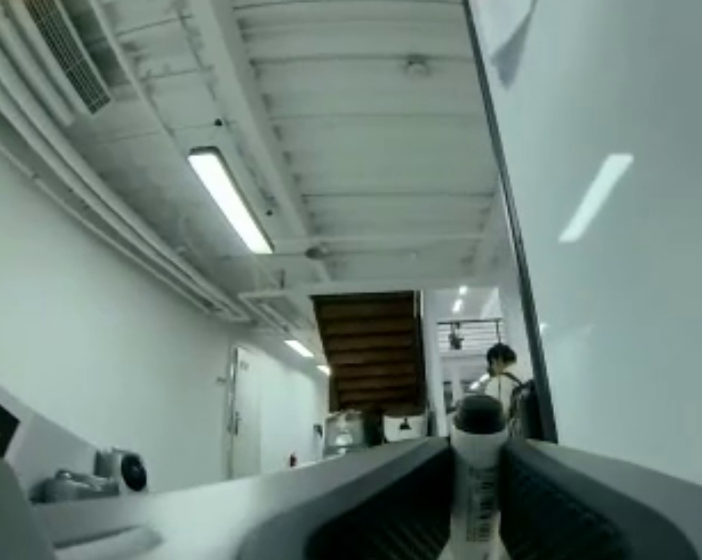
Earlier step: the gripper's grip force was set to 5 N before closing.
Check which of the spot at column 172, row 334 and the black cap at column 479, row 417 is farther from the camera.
the spot at column 172, row 334
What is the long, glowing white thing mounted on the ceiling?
A light fixture
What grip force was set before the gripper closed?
The grip force was set to 5 N.
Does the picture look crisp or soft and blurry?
Soft and a bit blurry
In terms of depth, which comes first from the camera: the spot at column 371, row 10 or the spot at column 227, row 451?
The nearer one is the spot at column 371, row 10.
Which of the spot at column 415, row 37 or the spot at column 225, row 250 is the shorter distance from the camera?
The spot at column 415, row 37 sits closer.
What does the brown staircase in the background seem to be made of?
Wood, by the look of it
